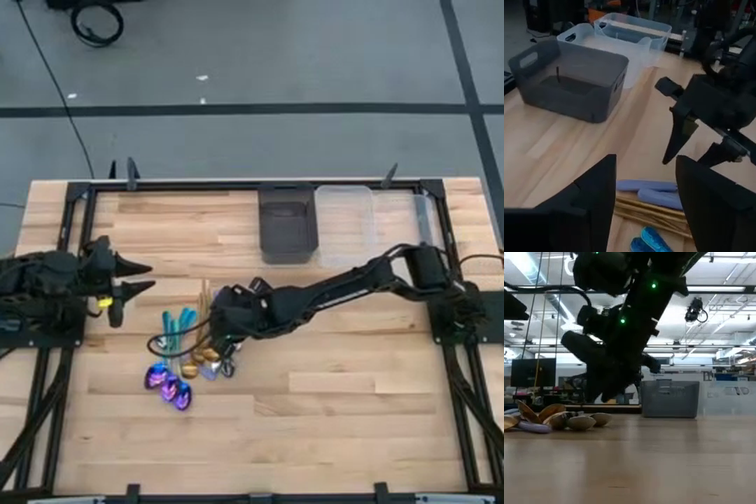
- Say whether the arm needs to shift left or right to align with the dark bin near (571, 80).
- Left.
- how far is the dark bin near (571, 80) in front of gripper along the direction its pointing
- About 42.6 cm.
